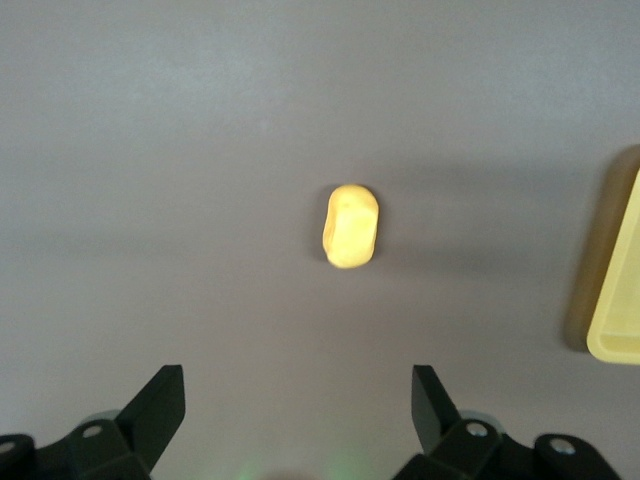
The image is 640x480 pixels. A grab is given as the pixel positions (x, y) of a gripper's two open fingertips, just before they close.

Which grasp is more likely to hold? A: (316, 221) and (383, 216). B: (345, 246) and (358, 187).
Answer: A

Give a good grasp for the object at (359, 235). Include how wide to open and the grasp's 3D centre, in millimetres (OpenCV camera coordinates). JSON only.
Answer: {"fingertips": [[315, 221], [384, 227]], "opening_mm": 75, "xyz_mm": [29, -21, 423]}

